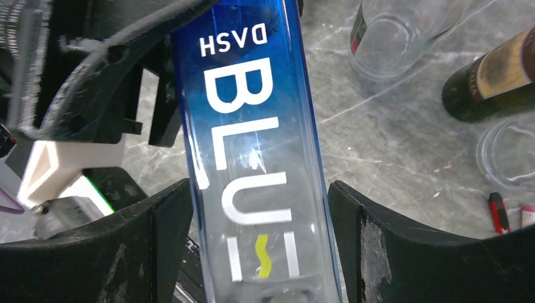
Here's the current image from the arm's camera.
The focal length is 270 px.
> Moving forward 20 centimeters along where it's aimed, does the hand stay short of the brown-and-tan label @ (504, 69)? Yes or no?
no
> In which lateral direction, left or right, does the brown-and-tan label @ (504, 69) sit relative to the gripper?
right
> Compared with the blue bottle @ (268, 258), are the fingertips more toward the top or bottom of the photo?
top
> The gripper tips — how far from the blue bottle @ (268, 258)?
4.1 centimeters
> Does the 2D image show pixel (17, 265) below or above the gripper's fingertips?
below
